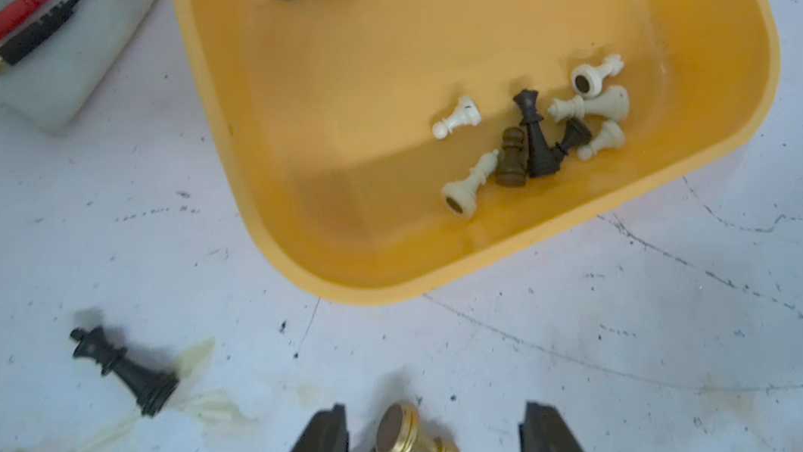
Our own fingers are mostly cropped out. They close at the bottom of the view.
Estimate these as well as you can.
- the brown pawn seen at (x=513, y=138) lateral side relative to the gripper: right
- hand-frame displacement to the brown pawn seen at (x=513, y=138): 39 mm to the right, 23 mm down, 171 mm forward
